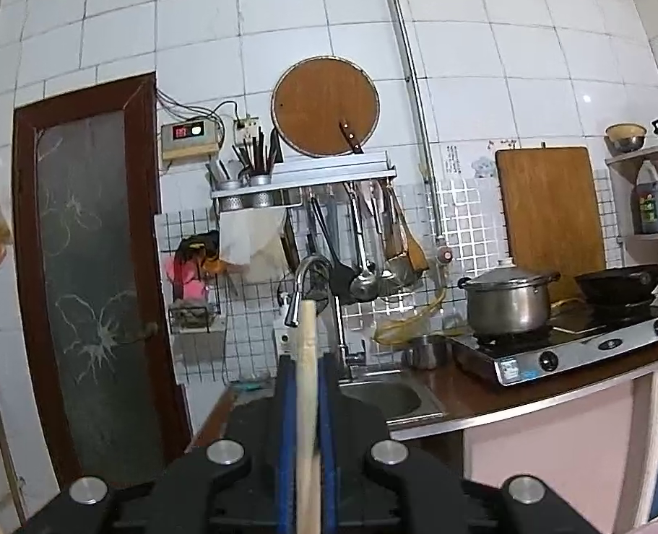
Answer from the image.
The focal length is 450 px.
Question: how far past the wok located at (620, 282) is pixel (44, 215), depth-wise
Answer: 0.32 meters.

Question: How far does the wok located at (620, 282) sit from pixel (185, 405)?
Answer: 1.46 meters.

Question: Estimate how far from the lens pixel (494, 164) is.
Answer: 1.49 meters.

Question: Can you tell how far pixel (185, 405) is from the camera?
Answer: 1.45 meters.

Question: Please compare pixel (248, 470) and pixel (258, 101) and say which is nearer to the camera.
Answer: Pixel (248, 470).

Question: How long would a straight line from pixel (146, 395) to pixel (258, 101) be?
Answer: 1.11 meters.

Question: the camera and pixel (146, 395) more than 0.6 meters apart?
Answer: Yes.

Question: what depth is pixel (16, 67) at
Answer: 1.39 meters.

